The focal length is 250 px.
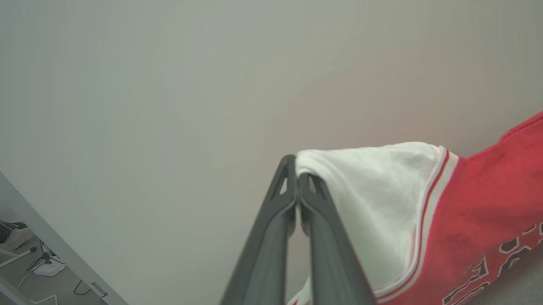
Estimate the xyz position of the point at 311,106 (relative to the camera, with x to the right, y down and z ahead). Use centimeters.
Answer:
(5.1, -5.8, 30.5)

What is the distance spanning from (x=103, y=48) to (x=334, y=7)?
239 mm

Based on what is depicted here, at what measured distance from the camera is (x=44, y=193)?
0.953 feet

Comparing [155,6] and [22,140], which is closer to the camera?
[155,6]

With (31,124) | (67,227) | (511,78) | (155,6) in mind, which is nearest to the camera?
(155,6)

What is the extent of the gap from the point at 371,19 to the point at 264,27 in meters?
0.127

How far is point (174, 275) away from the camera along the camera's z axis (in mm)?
370

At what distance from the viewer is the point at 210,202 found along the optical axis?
1.093 feet

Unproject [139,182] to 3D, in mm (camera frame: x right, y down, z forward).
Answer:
(-158, 36, 305)

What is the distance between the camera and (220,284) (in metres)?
0.394

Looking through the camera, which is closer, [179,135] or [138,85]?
[138,85]

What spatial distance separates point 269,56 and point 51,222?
0.328m

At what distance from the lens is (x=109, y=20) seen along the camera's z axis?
9.07 inches

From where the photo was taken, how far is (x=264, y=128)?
306 mm

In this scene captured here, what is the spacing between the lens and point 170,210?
327mm

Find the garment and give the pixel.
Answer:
[502, 209]

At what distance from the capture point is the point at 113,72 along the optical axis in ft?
0.823

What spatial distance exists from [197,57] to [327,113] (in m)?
0.166
